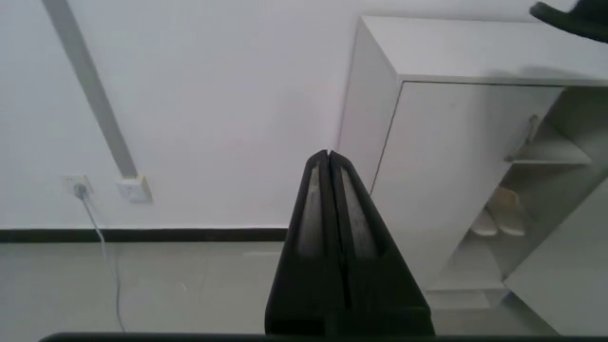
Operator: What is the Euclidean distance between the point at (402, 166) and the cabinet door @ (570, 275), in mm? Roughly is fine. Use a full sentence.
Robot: Taking depth into account, the point at (402, 166) and the cabinet door @ (570, 275) are 547 mm apart.
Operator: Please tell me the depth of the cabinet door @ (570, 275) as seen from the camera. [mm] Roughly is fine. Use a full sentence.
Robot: From the viewpoint of this photo, the cabinet door @ (570, 275) is 695 mm away.
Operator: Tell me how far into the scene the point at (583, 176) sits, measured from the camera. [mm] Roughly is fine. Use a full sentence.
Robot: From where the picture was taken, the point at (583, 176) is about 641 mm away.
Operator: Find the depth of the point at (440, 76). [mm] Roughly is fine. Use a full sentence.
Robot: Looking through the camera, the point at (440, 76) is about 387 mm away.
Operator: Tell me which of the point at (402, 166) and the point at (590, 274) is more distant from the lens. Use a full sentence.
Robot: Measured from the camera, the farther of the point at (402, 166) and the point at (590, 274) is the point at (590, 274).
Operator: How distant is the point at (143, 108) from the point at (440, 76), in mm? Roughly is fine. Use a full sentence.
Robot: The actual distance between the point at (440, 76) and the point at (143, 108) is close to 616 mm.
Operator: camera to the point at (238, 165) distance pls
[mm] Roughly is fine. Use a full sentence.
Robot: Measured from the camera, the point at (238, 165) is 832 mm away.
